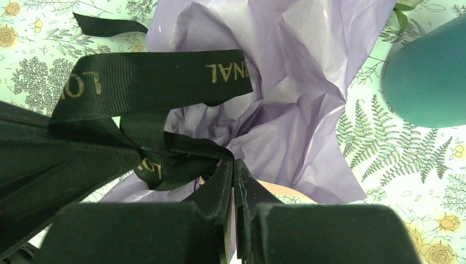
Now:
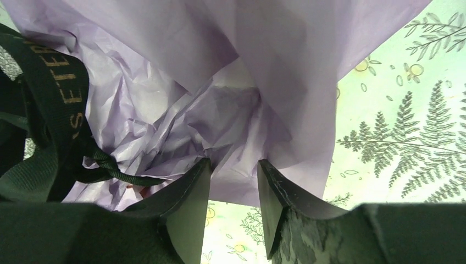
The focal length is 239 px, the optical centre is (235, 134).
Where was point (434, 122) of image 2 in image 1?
[360, 122]
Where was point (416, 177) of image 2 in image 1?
[356, 157]
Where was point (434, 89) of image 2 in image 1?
[356, 103]
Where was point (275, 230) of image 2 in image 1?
on the gripper
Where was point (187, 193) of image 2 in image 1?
on the gripper
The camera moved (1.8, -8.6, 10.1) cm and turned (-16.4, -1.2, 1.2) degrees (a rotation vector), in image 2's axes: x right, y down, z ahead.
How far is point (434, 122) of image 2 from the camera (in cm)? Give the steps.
In image 1: (360, 122)
Lens distortion: small
With the camera's turn undone = (360, 122) rotated by (16.4, 1.2, -1.2) degrees = (373, 47)
Parallax in y = 47 - 122 = -75 px
Pixels from centre = 47 - 134 = -87 px
Depth = (focal length × move down - pixels from centre × move ahead) / parallax = (239 × (-8.6) - (-87) × 10.1) / (-75) = (-2055.4 - (-878.7)) / (-75) = -1176.7 / (-75) = 15.7 cm
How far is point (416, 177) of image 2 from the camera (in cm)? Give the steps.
In image 1: (356, 157)
Lens distortion: small
With the camera's turn undone = (356, 157) rotated by (16.4, 1.2, -1.2) degrees = (364, 85)
Parallax in y = 85 - 177 = -92 px
Pixels from centre = 85 - 134 = -49 px
Depth = (focal length × move down - pixels from centre × move ahead) / parallax = (239 × (-8.6) - (-49) × 10.1) / (-92) = (-2055.4 - (-494.9)) / (-92) = -1560.5 / (-92) = 17.0 cm
